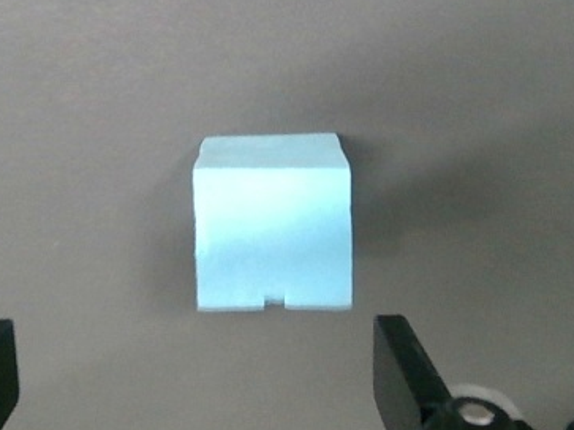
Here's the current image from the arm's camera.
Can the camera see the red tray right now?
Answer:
no
